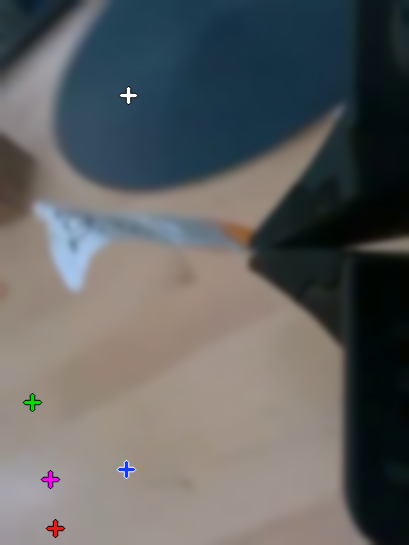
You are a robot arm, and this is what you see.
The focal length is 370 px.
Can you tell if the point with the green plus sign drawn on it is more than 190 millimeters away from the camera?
Yes.
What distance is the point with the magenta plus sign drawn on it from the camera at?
234 millimeters.
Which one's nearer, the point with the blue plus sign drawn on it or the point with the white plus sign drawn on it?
The point with the blue plus sign drawn on it.
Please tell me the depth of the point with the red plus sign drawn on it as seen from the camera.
219 millimeters.
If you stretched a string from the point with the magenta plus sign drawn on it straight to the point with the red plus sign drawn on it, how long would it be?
28 millimeters.
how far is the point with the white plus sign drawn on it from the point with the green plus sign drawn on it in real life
285 millimeters.
